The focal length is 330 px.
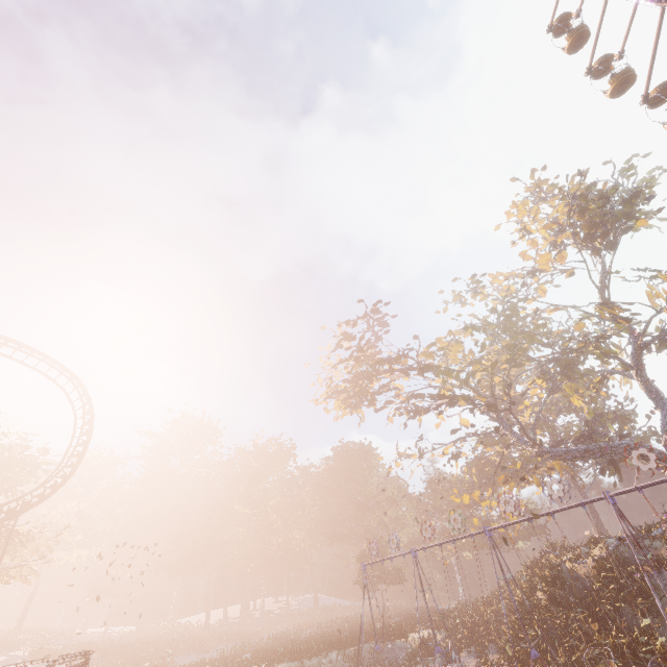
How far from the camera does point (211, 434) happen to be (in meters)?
77.4

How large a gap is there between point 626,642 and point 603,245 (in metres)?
27.5

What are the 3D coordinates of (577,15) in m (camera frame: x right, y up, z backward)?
(18.22, 23.73, -24.86)

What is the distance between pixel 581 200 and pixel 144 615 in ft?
296

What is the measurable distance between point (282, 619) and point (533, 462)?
64602mm

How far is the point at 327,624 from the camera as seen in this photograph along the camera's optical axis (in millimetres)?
44656

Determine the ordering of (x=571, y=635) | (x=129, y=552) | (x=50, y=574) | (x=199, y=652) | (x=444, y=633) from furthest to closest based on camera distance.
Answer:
(x=50, y=574) → (x=129, y=552) → (x=199, y=652) → (x=444, y=633) → (x=571, y=635)

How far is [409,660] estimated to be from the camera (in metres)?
23.9

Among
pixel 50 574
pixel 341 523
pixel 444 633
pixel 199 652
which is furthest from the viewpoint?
pixel 50 574

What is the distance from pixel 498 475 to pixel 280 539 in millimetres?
48548

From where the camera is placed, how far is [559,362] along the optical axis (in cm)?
2492

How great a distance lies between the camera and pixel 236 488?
70438 mm

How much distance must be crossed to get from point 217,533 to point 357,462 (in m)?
29.7

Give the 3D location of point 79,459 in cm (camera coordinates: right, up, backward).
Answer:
(-2005, -992, -2634)

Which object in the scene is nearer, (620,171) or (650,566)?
(650,566)

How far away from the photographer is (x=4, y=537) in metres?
27.8

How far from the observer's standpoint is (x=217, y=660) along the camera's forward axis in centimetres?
3409

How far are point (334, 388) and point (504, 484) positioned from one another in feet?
62.7

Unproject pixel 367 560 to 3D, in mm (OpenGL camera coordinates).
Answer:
(4573, -30607, -45031)

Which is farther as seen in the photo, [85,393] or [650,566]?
[85,393]

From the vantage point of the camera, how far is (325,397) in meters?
34.9

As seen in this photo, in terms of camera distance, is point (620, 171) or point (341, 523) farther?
point (341, 523)

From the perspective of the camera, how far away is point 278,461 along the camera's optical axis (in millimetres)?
79875
